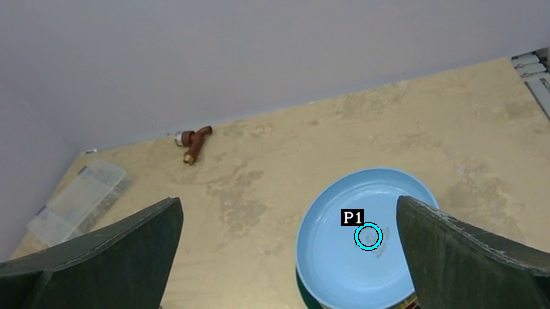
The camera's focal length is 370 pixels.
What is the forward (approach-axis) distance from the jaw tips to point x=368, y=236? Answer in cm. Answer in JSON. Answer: {"estimate_cm": 16.5}
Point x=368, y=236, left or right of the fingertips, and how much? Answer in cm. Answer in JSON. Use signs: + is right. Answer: {"right_cm": 10.6}
